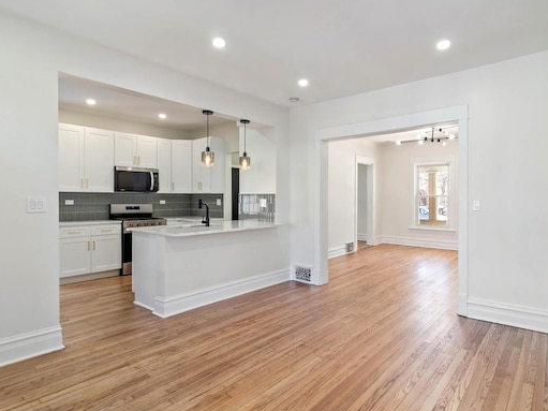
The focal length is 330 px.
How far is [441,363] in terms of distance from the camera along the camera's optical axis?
2.57 meters

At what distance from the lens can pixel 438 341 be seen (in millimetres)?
2948

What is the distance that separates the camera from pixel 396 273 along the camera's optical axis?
559 cm

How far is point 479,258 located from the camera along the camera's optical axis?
350 centimetres

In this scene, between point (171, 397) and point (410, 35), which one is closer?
point (171, 397)

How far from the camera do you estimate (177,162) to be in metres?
6.62

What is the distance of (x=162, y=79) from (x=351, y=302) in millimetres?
3394

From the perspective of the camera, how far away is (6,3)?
2.59 meters

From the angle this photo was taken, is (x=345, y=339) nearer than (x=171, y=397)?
No

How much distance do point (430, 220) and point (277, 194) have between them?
516cm

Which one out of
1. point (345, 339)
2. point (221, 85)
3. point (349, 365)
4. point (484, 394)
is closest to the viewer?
point (484, 394)

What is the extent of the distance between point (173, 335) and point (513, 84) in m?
4.18

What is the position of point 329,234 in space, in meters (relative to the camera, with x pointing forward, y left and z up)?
(7.19, -1.22, -0.63)

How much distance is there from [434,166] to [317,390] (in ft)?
24.7

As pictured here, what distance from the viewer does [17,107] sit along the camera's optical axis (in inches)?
109

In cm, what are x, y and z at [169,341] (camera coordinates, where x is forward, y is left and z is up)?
(305, 94, -123)

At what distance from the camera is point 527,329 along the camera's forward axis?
317cm

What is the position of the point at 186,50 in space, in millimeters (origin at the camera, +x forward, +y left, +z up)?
(3262, 847, 1496)

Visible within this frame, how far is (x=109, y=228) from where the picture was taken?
5.54 metres

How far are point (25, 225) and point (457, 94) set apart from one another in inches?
173

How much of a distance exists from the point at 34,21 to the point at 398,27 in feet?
9.84

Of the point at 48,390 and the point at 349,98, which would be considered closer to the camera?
the point at 48,390

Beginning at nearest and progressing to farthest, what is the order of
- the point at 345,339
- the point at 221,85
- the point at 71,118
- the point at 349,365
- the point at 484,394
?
the point at 484,394
the point at 349,365
the point at 345,339
the point at 221,85
the point at 71,118
